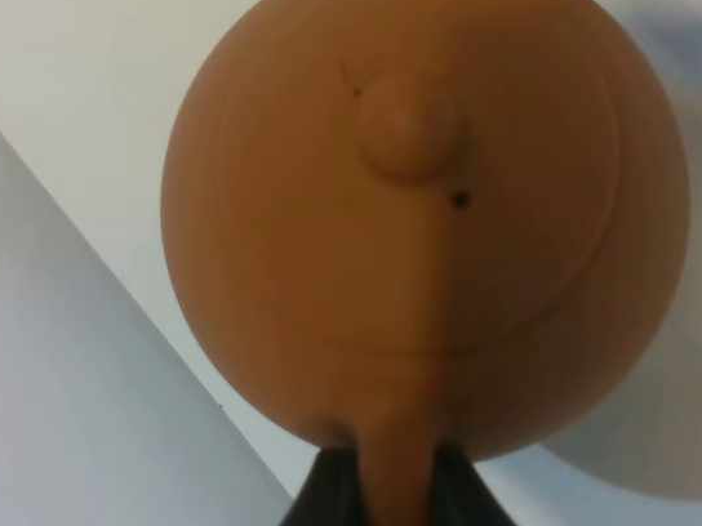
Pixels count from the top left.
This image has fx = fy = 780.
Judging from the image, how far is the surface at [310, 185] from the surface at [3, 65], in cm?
Approx. 25.4 cm
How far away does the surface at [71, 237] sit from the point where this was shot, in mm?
Approx. 343 mm
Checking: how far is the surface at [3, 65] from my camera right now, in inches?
Approx. 12.5 in
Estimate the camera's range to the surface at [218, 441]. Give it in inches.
Approx. 13.5 in
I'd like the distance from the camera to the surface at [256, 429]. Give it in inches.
Approx. 12.9 in
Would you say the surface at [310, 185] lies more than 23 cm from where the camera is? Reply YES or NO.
NO
